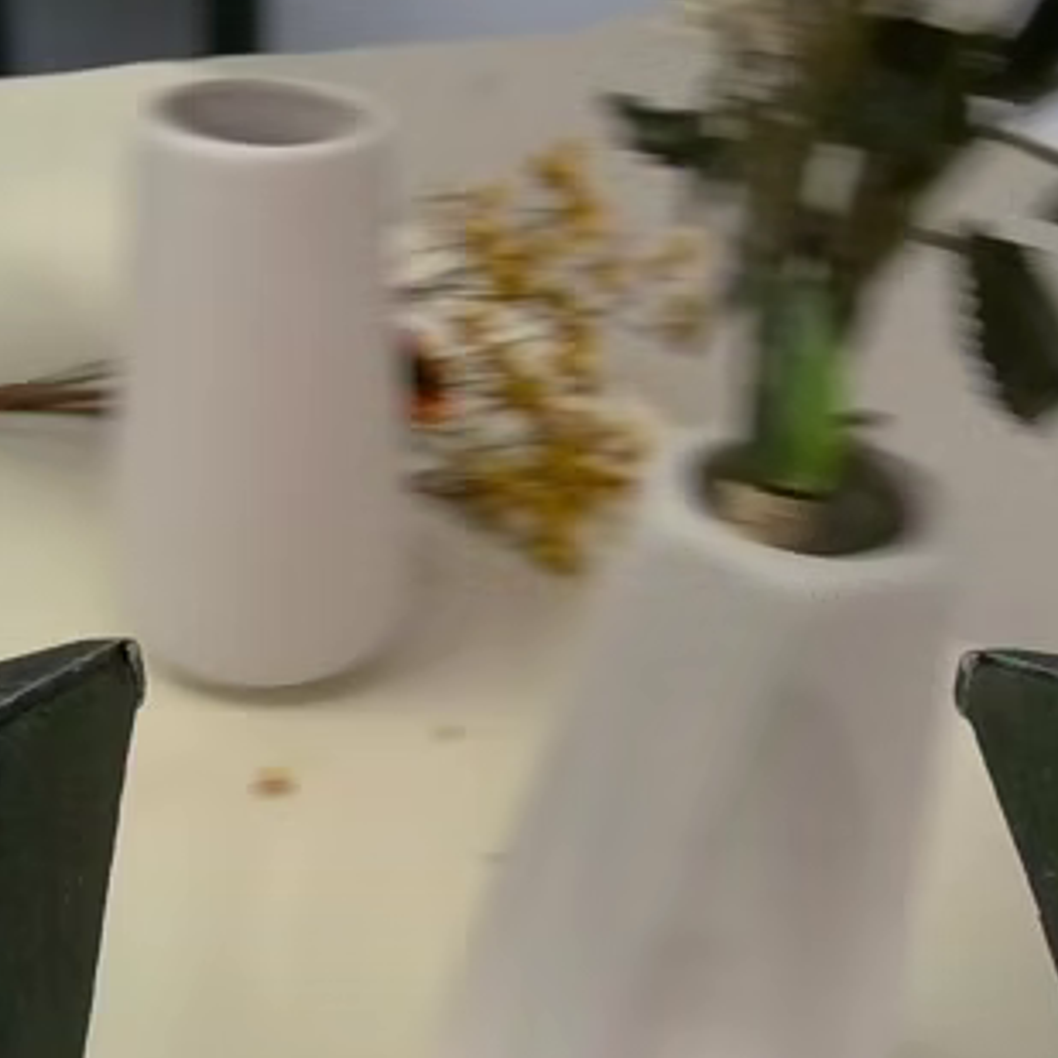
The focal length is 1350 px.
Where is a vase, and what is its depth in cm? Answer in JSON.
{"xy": [265, 385], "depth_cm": 30.6}
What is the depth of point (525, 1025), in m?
0.210
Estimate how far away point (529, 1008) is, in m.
0.208
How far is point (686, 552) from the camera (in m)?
0.178
